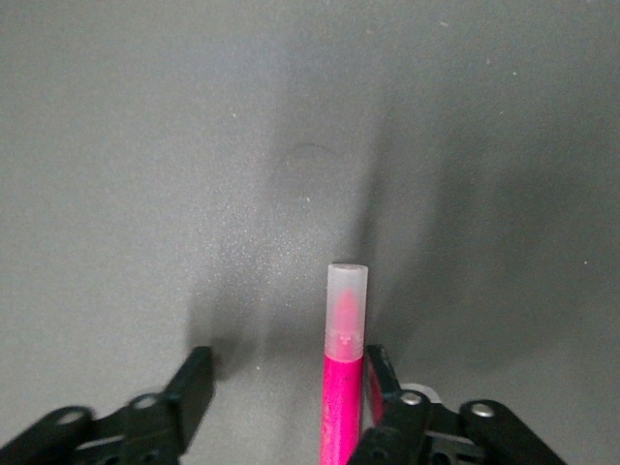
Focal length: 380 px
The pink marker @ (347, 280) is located 2.2 in from the end effector's fingertips.
